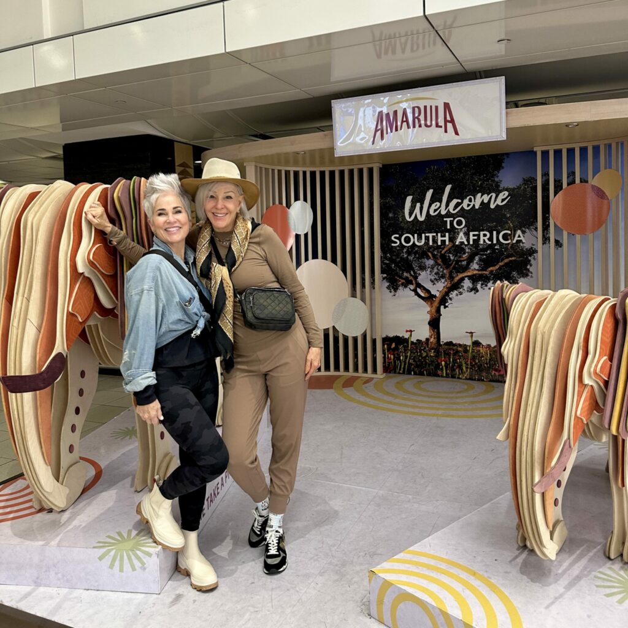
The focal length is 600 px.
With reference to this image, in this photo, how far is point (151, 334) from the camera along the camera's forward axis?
210 cm

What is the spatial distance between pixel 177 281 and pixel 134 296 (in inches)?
6.3

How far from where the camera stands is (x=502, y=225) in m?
5.52

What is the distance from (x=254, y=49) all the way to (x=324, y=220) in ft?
8.38

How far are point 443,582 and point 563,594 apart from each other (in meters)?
0.40

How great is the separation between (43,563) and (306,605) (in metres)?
1.10

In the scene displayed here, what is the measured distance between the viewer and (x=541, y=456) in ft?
6.74

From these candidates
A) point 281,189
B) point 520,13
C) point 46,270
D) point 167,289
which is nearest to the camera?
point 167,289

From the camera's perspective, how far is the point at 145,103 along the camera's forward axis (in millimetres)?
5016

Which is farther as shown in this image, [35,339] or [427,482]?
[427,482]

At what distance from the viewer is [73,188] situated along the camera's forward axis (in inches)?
104

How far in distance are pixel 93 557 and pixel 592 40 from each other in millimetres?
4005

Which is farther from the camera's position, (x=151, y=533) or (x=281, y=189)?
(x=281, y=189)

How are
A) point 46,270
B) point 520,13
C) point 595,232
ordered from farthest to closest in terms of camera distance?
point 595,232, point 520,13, point 46,270

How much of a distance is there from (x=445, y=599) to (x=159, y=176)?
6.04 feet

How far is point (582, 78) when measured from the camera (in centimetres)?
507

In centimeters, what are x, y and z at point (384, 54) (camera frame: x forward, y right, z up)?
(393, 46, 170)

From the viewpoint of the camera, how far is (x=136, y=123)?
584 centimetres

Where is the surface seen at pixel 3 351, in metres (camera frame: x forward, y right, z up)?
(2.51, -1.29, -0.15)

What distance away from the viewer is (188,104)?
5094 mm

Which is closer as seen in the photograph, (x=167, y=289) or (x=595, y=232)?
(x=167, y=289)

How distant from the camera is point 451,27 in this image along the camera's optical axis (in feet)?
11.4

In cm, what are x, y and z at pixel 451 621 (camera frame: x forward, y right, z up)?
(194, 44, -99)
